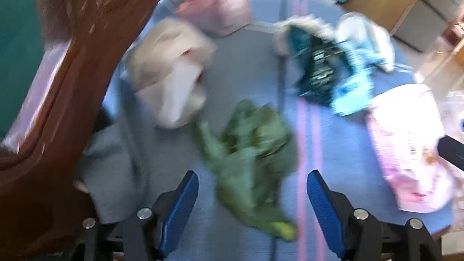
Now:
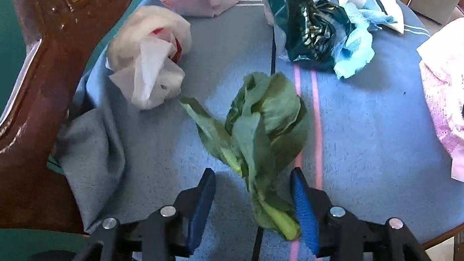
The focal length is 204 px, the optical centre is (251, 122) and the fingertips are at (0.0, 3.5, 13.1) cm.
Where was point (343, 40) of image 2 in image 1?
[344, 81]
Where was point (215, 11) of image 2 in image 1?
[226, 31]
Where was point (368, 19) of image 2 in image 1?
[364, 60]
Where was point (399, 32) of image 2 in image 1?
[387, 71]
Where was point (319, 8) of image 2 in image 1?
[326, 50]
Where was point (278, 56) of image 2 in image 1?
[287, 89]
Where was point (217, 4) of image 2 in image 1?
[230, 24]
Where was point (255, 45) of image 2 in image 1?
[263, 72]
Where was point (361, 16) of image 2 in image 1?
[360, 57]
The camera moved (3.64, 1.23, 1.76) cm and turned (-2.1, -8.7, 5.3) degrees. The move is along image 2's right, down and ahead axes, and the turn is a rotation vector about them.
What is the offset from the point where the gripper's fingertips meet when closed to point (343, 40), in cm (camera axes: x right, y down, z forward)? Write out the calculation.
In image 1: (344, 81)
Lens distortion: too large to triangulate
Depth ≈ 14.7 cm
Right of the camera ≈ 7.7 cm
Down from the camera ≈ -6.8 cm
From the fingertips = (right, down, depth) - fingertips = (7.7, -6.8, 14.7) - (0.0, 3.5, 13.1) = (7.7, -10.3, 1.6) cm
Between the fingers? no
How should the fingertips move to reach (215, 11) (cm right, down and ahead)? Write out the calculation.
In image 1: (226, 31)
Lens distortion: too large to triangulate
Depth ≈ 20.9 cm
Right of the camera ≈ -4.2 cm
Down from the camera ≈ -12.9 cm
From the fingertips = (right, down, depth) - fingertips = (-4.2, -12.9, 20.9) - (0.0, 3.5, 13.1) = (-4.2, -16.4, 7.8) cm
Between the fingers? no
